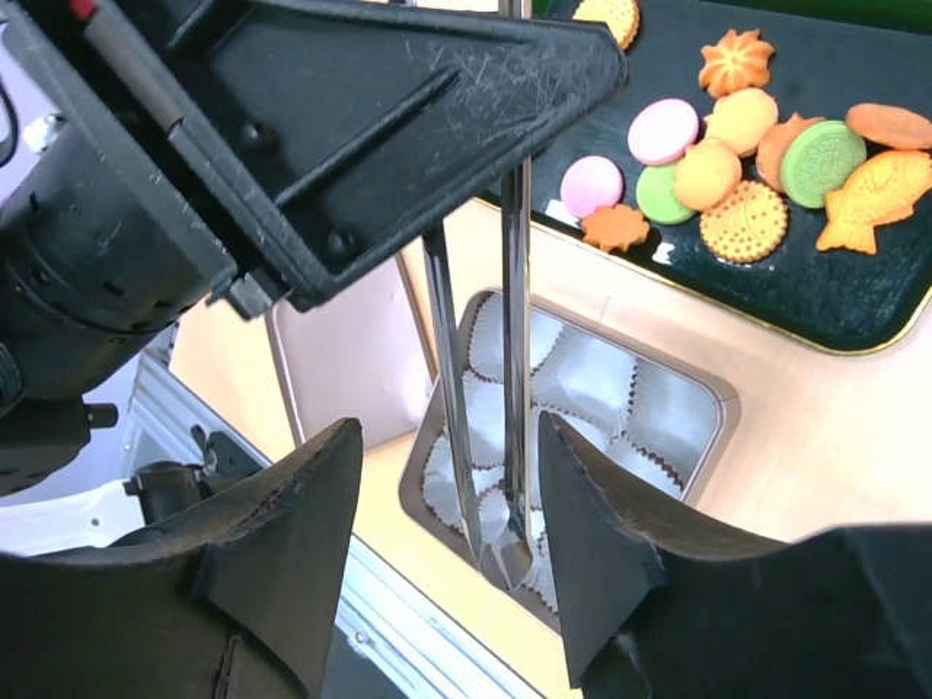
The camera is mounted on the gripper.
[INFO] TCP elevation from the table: 26cm
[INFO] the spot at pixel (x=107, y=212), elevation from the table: 32cm
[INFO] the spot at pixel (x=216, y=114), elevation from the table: 31cm
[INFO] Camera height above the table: 38cm
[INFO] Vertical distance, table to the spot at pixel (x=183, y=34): 32cm
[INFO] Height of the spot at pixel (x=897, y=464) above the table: 0cm
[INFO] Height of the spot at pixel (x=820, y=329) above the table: 0cm
